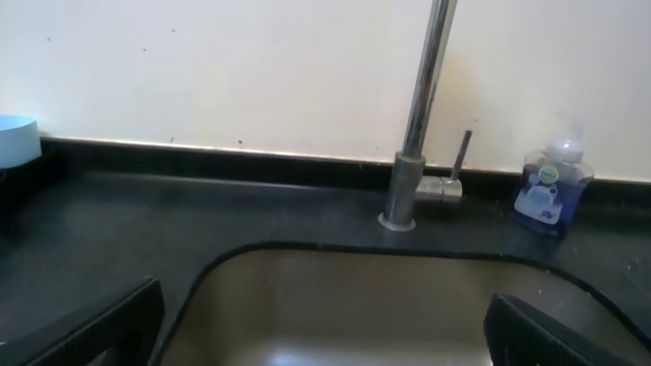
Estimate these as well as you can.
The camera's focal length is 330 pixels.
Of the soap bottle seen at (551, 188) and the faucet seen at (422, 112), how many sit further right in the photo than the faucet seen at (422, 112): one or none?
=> One
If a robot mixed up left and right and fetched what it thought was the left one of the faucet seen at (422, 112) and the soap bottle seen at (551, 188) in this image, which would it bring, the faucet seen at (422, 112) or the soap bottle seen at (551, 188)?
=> The soap bottle
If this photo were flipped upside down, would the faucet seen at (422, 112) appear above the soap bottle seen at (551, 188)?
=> No
